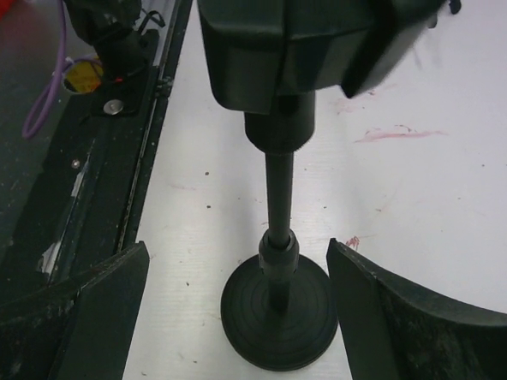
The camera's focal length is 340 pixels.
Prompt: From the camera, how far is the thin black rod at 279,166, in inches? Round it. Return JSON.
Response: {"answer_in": 6}

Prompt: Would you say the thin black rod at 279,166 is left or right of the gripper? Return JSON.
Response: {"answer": "right"}

